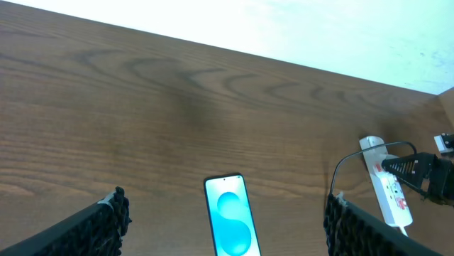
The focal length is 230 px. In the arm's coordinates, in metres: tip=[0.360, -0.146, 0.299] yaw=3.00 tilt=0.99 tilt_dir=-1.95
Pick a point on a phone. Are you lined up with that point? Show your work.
Phone: at (234, 234)
Where the gripper would land if lowered straight down: (160, 239)
Gap right in the image ≈ 0.119 m
Gap up in the image ≈ 0.011 m
Image right, in the arm's axes = (cos(yaw), sin(yaw)) = (cos(3.00), sin(3.00)) = (-0.990, 0.141)
Image up, in the arm's axes = (-sin(yaw), cos(yaw)) = (-0.141, -0.990)
Move = gap right * image right + gap up * image up = 0.119 * (-0.990, 0.141) + 0.011 * (-0.141, -0.990) = (-0.119, 0.006) m
Goal = tip + move = (0.360, -0.146) + (-0.119, 0.006) = (0.241, -0.140) m
Length of the move = sqrt((-0.119)^2 + 0.006^2) = 0.119 m
Lined up (within 0.02 m)? 0.119 >= 0.02, so no
